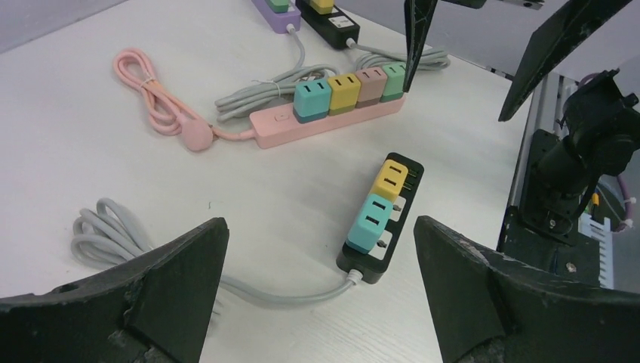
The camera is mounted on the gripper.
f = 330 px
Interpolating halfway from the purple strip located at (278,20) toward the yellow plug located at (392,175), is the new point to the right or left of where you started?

right

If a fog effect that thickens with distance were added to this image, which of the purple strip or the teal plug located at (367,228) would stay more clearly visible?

the teal plug

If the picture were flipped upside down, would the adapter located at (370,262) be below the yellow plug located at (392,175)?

no

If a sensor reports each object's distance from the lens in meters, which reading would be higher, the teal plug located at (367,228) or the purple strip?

the purple strip

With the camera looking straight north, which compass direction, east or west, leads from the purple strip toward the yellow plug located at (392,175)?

east

